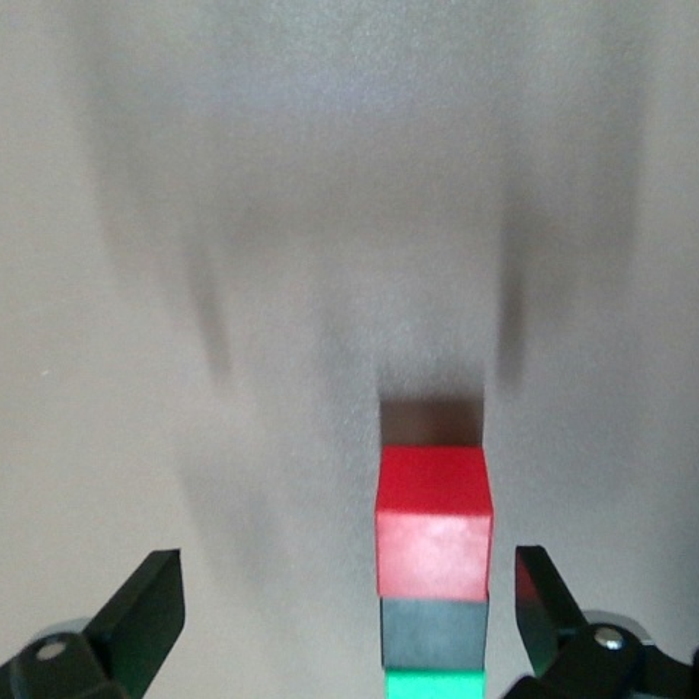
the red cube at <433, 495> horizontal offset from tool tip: 2.5cm to the right
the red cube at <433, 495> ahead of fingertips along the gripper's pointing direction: 0.7cm
